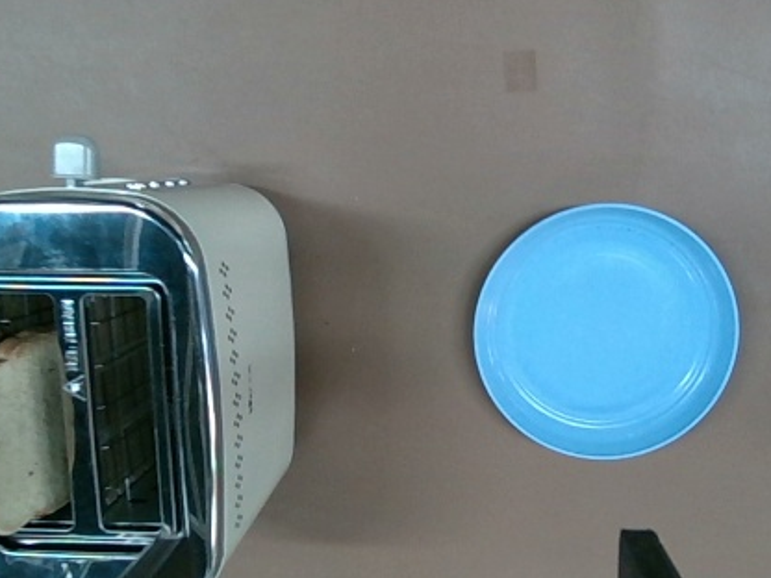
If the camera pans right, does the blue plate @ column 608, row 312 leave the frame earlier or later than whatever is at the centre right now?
later
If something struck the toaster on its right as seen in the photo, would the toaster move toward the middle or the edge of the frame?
the edge
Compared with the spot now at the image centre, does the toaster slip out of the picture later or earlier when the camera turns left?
later
